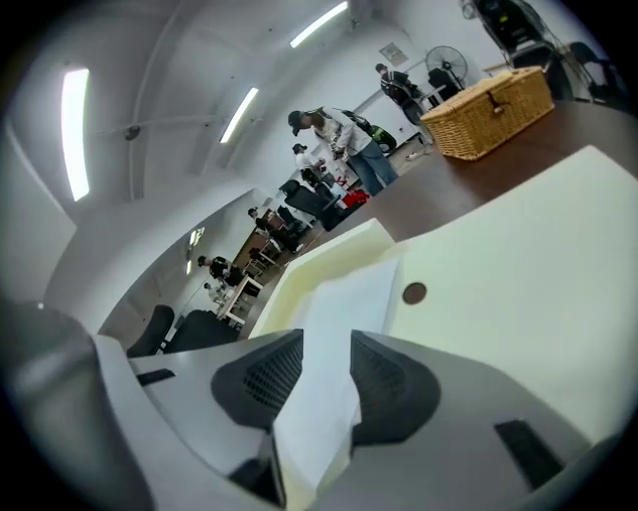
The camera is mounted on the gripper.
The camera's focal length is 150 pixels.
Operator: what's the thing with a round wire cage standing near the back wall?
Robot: an electric fan
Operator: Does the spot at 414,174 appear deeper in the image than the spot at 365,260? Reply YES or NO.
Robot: YES
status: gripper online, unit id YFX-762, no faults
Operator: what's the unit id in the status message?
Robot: it's YFX-762
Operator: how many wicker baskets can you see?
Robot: there's one wicker basket.
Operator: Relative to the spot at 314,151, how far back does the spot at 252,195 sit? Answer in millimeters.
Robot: about 869 millimeters
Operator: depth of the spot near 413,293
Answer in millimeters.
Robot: about 148 millimeters
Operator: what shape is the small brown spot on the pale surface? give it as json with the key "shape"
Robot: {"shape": "round"}
